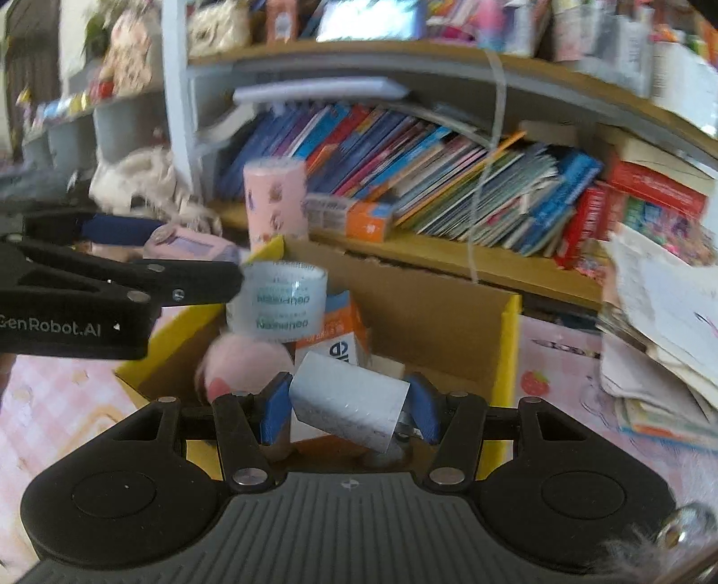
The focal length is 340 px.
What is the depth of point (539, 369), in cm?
35.1
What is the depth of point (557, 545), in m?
0.033
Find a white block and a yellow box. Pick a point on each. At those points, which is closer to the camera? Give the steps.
White block: at (348, 406), depth ~ 11.7 cm
Yellow box: at (512, 324), depth ~ 24.1 cm
Depths: 11.7 < 24.1
Answer: white block
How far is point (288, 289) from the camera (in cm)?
24.1
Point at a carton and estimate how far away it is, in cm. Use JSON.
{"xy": [345, 335], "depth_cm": 27.4}
